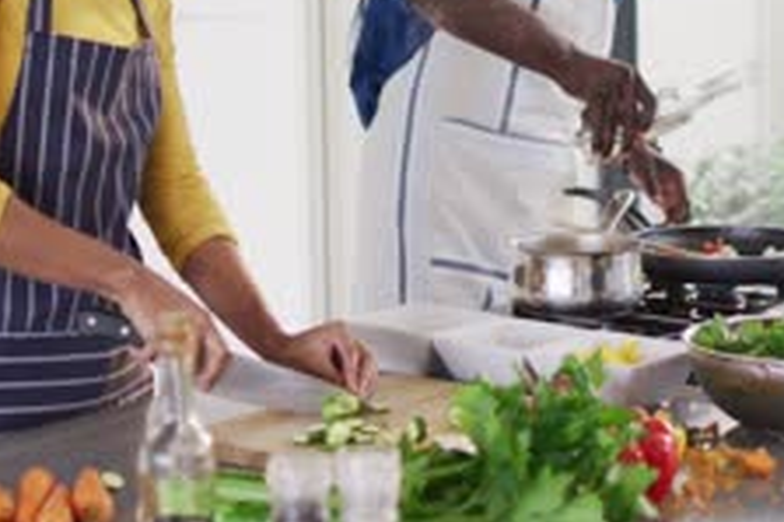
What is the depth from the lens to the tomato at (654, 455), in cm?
147.4
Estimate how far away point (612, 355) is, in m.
1.82
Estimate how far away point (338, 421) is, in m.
1.56
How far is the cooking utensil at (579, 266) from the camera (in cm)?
209.2
